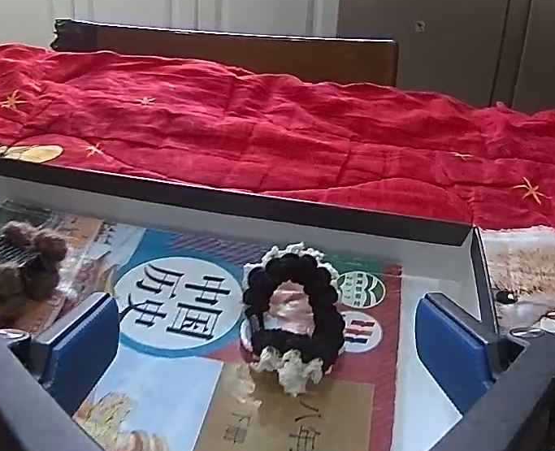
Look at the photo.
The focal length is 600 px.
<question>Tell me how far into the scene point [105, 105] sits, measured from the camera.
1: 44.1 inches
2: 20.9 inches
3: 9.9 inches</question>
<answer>2</answer>
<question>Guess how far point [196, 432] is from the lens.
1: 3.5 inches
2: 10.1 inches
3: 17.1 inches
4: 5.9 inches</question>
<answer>2</answer>
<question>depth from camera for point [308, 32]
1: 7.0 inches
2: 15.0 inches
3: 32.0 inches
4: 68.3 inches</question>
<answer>4</answer>
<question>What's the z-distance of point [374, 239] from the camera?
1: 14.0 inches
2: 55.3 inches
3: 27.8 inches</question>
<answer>1</answer>
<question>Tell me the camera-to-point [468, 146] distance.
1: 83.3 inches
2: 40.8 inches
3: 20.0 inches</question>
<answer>3</answer>
